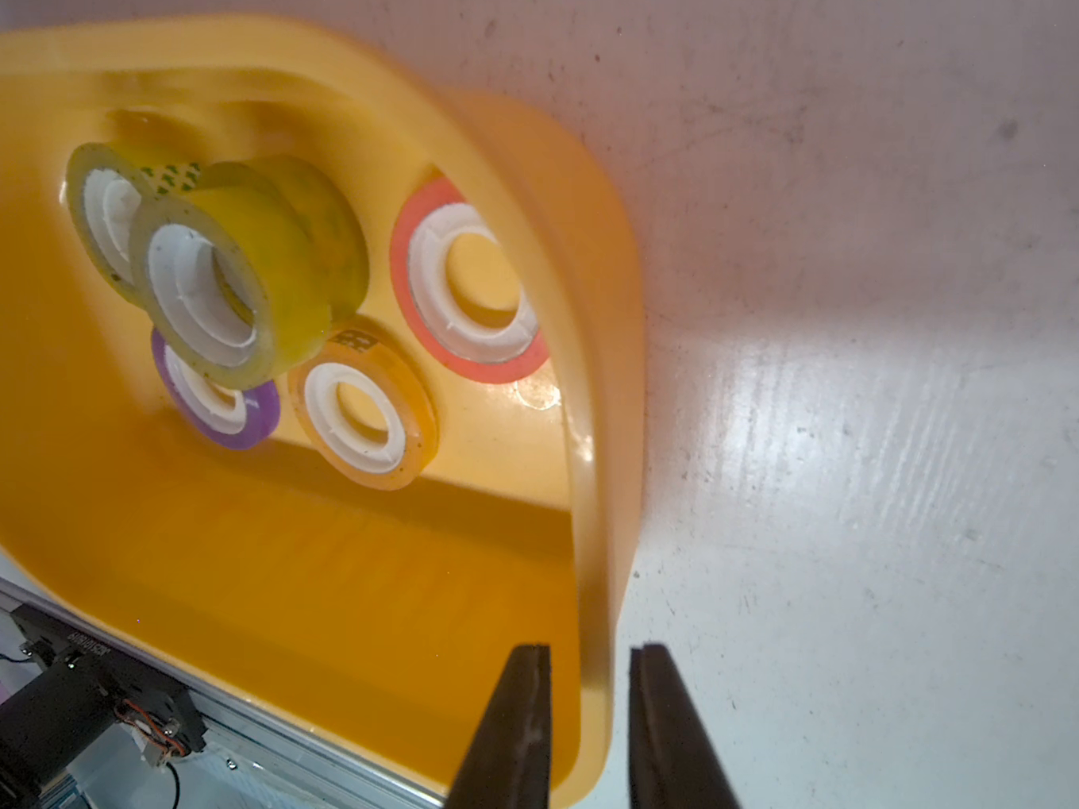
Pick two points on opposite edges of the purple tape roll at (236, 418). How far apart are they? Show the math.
True span ≈ 5.0 cm
Opposite edges: (160, 374), (276, 426)
Span in pixels = √((276 − 160)² + (426 − 374)²) = 127 px
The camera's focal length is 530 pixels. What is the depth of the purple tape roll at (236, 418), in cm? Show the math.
Depth = focal length × true span ÷ span in pixels = 530 × 5.0 ÷ 127 = 20.9 cm
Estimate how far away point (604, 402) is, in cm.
8.5
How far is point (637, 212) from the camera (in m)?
0.127
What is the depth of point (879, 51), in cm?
9.9
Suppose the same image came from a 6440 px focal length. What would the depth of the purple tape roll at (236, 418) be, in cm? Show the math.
Depth = focal length × true span ÷ span in pixels = 6440 × 5.0 ÷ 127 = 253.5 cm
